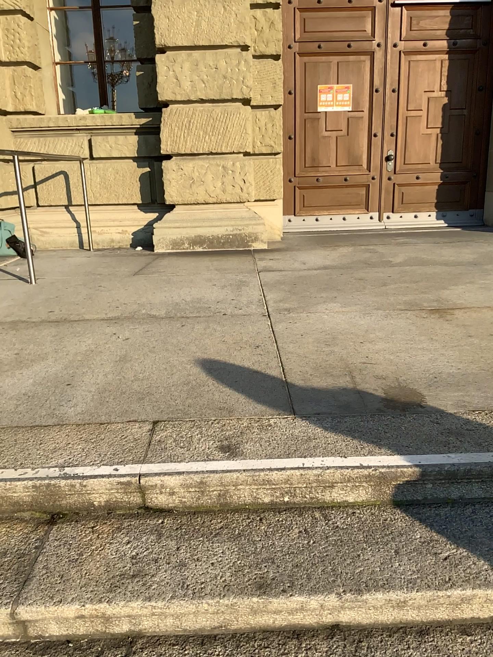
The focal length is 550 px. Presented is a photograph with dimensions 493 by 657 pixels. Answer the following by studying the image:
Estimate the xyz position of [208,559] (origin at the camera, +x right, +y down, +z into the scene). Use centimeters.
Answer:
(-10, 61, 139)

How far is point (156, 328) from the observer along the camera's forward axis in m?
2.96

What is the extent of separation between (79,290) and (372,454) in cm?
288

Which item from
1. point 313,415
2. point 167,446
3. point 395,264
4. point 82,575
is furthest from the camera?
point 395,264

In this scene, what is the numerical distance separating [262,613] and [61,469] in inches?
27.3

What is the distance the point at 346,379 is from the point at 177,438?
0.79 m

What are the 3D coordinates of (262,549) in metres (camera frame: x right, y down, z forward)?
(0.04, 0.59, 1.42)

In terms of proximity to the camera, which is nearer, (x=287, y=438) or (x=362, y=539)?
(x=362, y=539)

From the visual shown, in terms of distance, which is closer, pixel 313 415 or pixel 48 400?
pixel 313 415

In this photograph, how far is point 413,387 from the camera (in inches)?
82.2

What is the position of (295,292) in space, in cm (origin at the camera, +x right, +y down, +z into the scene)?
(34, -19, 368)

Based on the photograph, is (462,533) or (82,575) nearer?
(82,575)

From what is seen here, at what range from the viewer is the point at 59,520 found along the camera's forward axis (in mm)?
1567

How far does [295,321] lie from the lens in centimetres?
304

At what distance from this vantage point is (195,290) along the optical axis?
381 centimetres

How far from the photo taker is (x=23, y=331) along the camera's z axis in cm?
299

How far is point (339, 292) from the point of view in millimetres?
3645

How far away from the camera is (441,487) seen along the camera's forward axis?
161 centimetres

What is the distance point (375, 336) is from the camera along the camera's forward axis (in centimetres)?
273

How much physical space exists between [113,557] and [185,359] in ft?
3.80

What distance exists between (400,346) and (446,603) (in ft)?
4.57

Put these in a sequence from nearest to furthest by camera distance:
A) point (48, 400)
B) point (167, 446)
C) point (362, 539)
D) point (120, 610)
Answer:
point (120, 610) → point (362, 539) → point (167, 446) → point (48, 400)

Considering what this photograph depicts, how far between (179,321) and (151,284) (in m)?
1.02
